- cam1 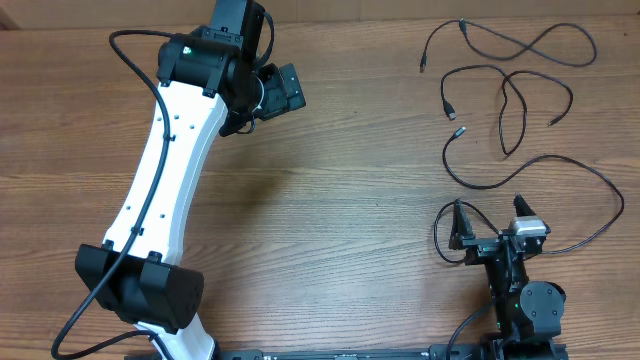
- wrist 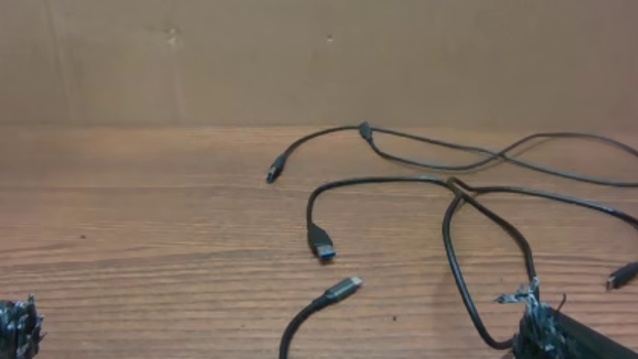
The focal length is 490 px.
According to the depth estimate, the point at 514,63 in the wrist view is 60 centimetres from the camera.
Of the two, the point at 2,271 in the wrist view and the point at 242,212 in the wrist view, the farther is the point at 242,212 in the wrist view.
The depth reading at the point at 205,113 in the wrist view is 63 centimetres.
